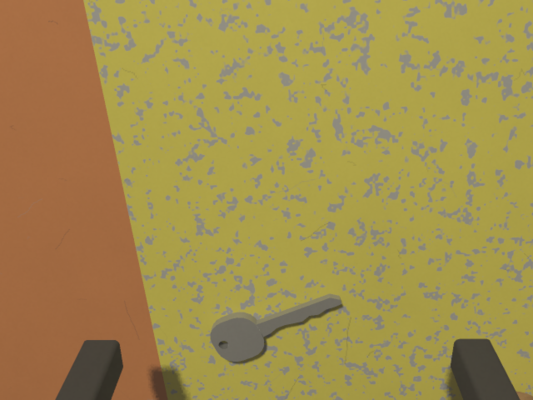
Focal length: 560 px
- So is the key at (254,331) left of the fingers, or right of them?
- left
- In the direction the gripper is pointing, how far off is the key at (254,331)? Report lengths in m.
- around 0.030 m
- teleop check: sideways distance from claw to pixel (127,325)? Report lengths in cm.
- 6.3 cm to the left
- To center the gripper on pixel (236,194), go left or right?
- left
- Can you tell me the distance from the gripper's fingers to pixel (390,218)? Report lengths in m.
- around 0.059 m
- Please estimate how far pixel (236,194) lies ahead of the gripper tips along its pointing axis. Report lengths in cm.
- around 3.5 cm
